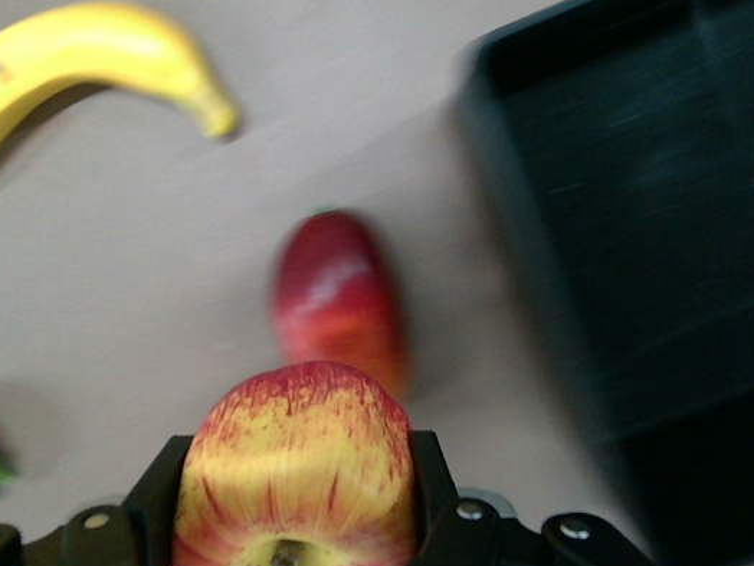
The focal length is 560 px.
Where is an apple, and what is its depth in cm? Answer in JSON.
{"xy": [297, 494], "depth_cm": 11.6}
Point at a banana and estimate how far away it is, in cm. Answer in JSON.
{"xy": [101, 41], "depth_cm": 26.4}
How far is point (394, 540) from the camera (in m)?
0.122
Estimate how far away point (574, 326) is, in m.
0.312
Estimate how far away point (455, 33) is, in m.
0.291
